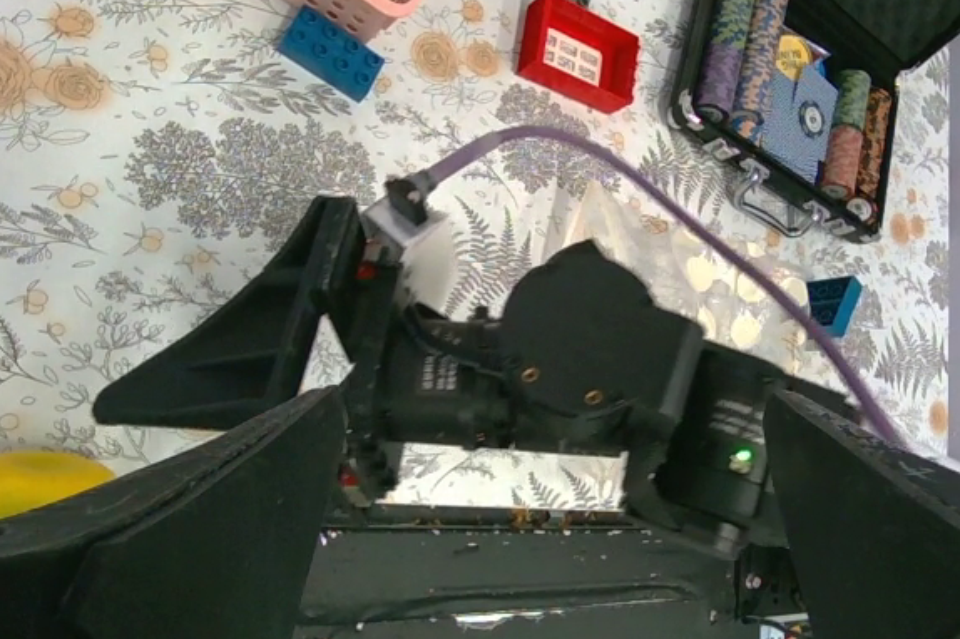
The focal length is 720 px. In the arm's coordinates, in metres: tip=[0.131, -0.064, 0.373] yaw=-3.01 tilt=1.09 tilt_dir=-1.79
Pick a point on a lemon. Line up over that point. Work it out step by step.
Lemon: at (14, 482)
Spot straight below the gripper: (242, 397)
Error right in the picture ~ -0.109 m
Error up in the picture ~ -0.041 m
Picture right, in the arm's axes = (cos(yaw), sin(yaw)) = (cos(-3.01), sin(-3.01)) = (-0.991, -0.131)
Picture up, in the arm's axes = (-sin(yaw), cos(yaw)) = (0.131, -0.991)
Move = error right * picture right + error up * picture up = -0.109 * (-0.991, -0.131) + (-0.041) * (0.131, -0.991) = (0.103, 0.055) m
Goal = tip + move = (0.131, -0.064) + (0.103, 0.055) = (0.234, -0.009) m
Length of the move = sqrt(0.103**2 + 0.055**2) = 0.117 m
Lined up already (within 0.02 m)? 0.117 >= 0.02, so no
